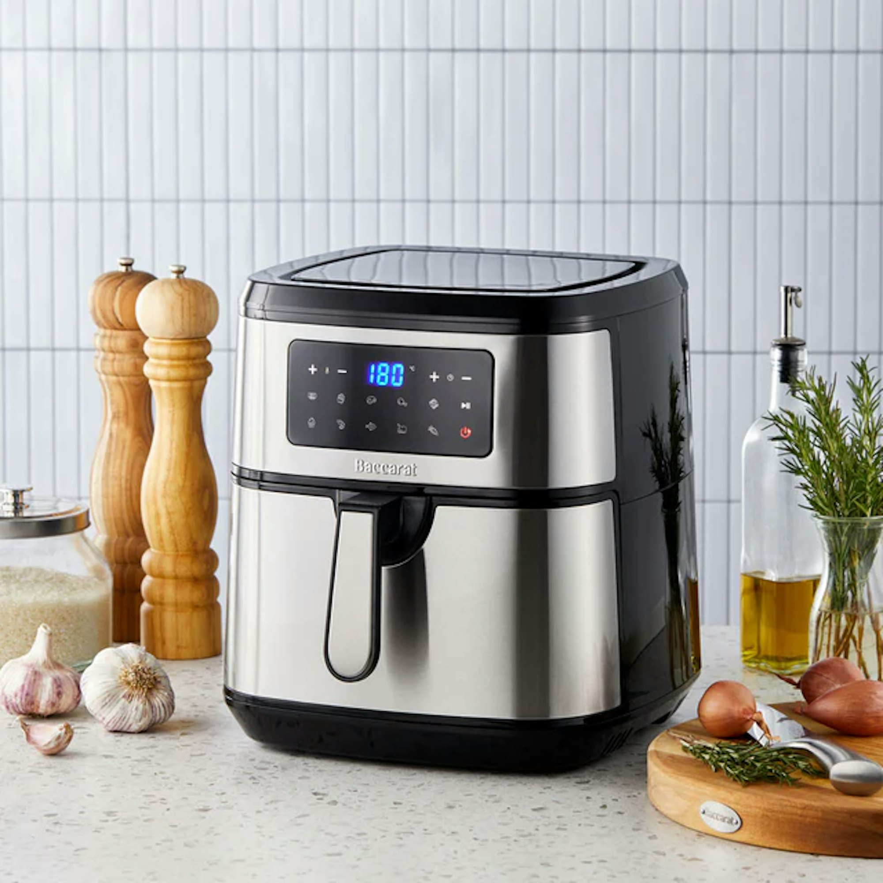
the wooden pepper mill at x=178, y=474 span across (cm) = 6
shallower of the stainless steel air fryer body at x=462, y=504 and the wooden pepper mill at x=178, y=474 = stainless steel air fryer body
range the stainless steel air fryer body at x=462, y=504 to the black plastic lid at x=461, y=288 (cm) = 15
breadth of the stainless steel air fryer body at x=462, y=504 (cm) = 31
